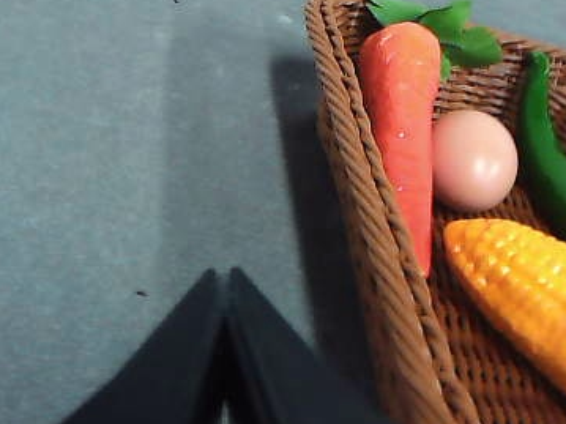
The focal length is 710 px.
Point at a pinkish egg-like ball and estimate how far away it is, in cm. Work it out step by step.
Position in the image: (473, 145)
Opposite edges: (432, 160), (517, 160)
Apparent size = 517 − 432 = 85 px
Physical size ≈ 4.1 cm
Depth = focal length × physical size ÷ apparent size = 710 × 4.1 ÷ 85 = 34.2 cm
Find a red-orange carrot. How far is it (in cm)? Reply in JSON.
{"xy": [399, 55], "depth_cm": 35.2}
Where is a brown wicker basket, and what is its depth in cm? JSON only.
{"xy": [456, 386], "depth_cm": 19.3}
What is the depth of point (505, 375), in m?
0.273
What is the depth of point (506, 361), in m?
0.279
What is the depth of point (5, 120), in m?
0.325
